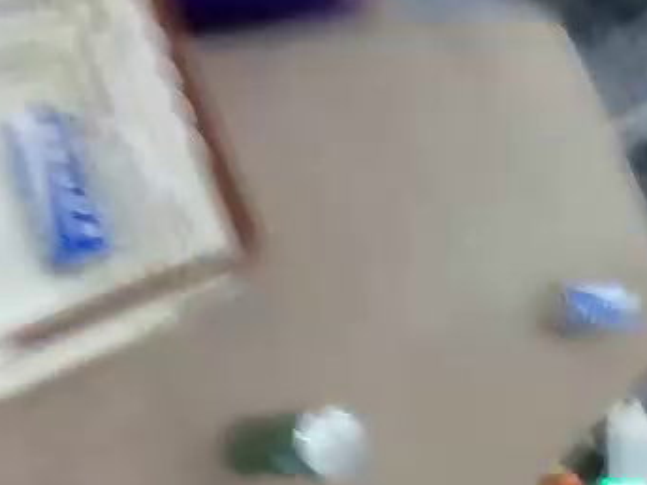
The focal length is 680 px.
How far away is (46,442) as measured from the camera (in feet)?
1.525

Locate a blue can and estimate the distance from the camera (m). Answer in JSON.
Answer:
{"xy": [55, 190], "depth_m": 0.490}

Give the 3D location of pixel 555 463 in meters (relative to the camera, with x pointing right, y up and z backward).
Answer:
(0.279, -0.262, -0.750)

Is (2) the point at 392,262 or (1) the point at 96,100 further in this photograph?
(2) the point at 392,262

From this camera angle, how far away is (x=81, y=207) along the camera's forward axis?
0.493m

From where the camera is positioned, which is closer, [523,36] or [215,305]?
[215,305]

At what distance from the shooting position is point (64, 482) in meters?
0.462

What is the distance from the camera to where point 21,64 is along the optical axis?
1.728 ft

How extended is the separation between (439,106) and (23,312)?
55.1 cm

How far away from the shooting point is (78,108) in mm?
532

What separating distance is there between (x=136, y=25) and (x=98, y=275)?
0.196 meters

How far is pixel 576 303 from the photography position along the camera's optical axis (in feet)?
2.655

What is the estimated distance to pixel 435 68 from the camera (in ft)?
2.775

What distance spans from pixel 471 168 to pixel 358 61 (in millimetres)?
193

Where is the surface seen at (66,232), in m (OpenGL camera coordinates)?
(-0.191, 0.013, -0.483)

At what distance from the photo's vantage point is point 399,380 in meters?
0.662

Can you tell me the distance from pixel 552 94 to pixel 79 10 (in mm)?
737

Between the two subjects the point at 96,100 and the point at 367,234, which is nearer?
the point at 96,100
